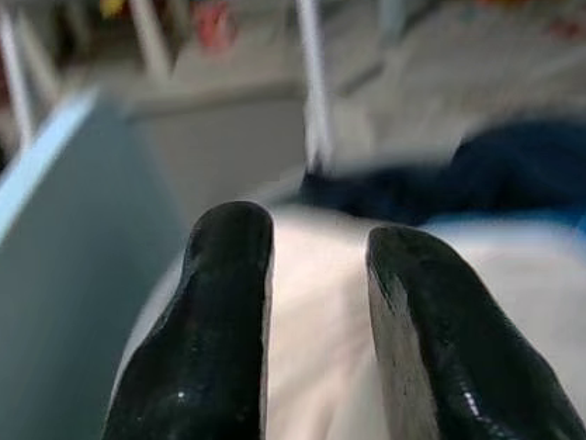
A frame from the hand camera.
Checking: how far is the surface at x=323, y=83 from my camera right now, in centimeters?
76.3 centimeters
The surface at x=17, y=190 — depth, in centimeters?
31.5 centimeters
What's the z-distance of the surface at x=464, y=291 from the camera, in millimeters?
71 millimeters
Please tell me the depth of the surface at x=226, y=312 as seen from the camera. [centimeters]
6.5 centimeters
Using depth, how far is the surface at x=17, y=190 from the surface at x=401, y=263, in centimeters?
29.2 centimeters
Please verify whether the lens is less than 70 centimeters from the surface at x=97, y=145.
yep
